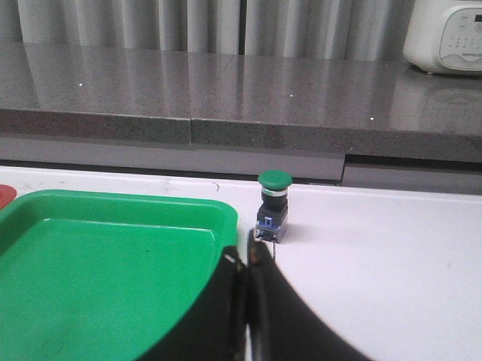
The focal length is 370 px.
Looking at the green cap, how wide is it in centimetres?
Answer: About 3.7 centimetres.
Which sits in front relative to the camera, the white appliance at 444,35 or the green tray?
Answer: The green tray.
